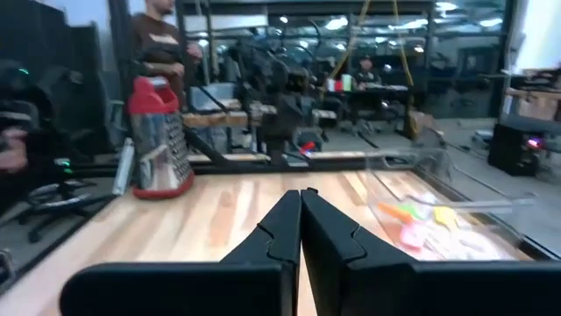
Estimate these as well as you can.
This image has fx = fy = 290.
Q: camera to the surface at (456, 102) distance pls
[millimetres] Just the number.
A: 4327
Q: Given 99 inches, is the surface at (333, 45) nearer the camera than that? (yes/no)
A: No
